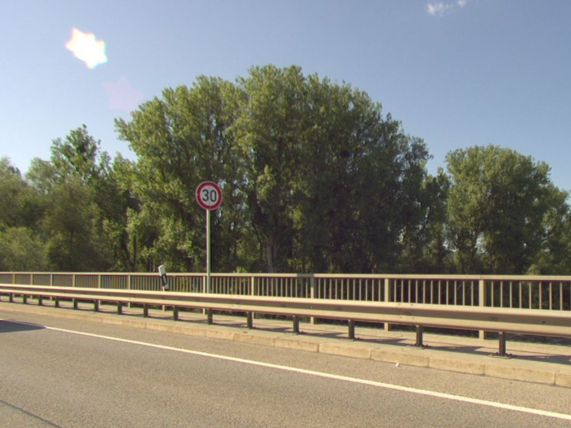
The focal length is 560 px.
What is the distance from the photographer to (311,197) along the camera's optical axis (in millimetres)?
68251

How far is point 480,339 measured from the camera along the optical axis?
326 inches

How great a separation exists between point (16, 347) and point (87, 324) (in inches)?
153

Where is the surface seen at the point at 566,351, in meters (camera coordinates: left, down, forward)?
(-3.83, 1.81, 7.10)

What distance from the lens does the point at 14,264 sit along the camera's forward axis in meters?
47.9

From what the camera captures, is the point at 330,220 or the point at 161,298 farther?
the point at 330,220

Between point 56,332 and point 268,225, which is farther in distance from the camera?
point 268,225

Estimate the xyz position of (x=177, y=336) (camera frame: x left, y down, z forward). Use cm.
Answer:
(214, 242, 1142)

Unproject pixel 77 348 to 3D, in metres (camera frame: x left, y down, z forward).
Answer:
(3.72, 2.38, 10.42)

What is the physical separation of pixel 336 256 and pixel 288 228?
9361 mm

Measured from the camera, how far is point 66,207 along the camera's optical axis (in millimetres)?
65068

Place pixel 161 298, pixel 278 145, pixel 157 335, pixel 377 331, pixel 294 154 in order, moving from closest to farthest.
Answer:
pixel 377 331
pixel 157 335
pixel 161 298
pixel 294 154
pixel 278 145

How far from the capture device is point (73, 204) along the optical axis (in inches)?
2614

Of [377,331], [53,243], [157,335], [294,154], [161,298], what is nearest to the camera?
[377,331]

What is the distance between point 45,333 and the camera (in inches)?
517

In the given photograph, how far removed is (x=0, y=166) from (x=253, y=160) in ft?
91.0

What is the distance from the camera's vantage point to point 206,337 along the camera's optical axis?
10806 millimetres

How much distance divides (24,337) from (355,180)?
6211 cm

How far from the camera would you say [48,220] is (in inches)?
2603

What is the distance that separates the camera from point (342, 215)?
76.1m

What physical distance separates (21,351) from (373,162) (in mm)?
65941

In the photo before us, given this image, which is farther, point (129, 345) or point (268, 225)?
point (268, 225)

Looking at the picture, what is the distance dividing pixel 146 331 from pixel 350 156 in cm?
6948
